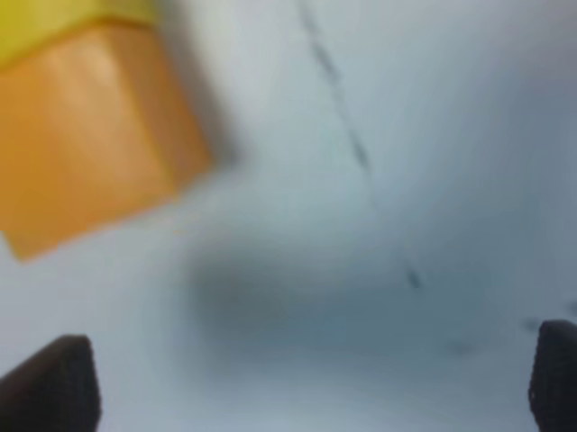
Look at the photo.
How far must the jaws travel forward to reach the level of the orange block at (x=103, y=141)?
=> 26 mm
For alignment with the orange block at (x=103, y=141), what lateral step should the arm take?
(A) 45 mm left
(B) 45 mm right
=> A
